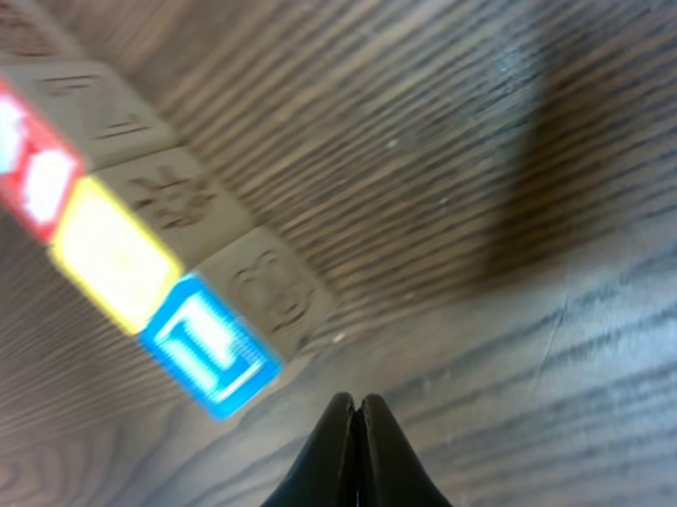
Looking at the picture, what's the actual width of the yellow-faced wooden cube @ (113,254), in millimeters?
approximately 29 millimeters
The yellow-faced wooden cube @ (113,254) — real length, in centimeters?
approximately 4.3 centimeters
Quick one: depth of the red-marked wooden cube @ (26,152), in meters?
approximately 0.101 meters
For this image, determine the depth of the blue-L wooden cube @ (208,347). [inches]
approximately 4.0 inches
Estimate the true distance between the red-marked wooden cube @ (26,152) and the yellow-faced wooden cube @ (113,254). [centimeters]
approximately 2.9 centimeters
